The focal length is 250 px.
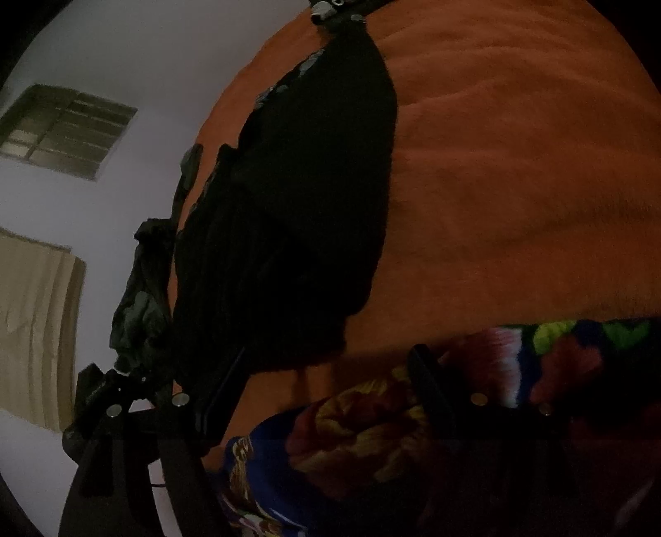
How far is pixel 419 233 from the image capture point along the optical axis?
152 mm

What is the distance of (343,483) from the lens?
0.342ft

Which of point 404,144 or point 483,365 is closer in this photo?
point 483,365

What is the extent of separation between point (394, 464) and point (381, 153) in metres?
0.208

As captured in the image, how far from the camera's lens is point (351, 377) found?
17.2 centimetres

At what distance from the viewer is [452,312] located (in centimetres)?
12.9

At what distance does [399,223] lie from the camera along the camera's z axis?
0.537 feet

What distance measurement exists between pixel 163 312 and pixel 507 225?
77.2 centimetres

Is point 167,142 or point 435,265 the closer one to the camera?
point 435,265

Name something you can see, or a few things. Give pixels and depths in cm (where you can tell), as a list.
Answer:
- white wall (123, 62)
- patterned cloth (372, 433): 11.4 cm

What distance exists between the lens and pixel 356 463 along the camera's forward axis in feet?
0.353

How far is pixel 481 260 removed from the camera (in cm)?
12.1

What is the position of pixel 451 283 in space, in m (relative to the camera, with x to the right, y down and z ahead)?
(0.068, 0.003, 0.133)

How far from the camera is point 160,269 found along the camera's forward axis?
68.8cm

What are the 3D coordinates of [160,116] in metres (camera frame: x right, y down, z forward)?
(-0.942, -0.897, 0.967)

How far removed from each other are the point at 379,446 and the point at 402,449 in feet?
0.042

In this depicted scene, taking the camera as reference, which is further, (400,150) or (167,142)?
(167,142)

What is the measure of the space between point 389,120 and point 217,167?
1.446 ft
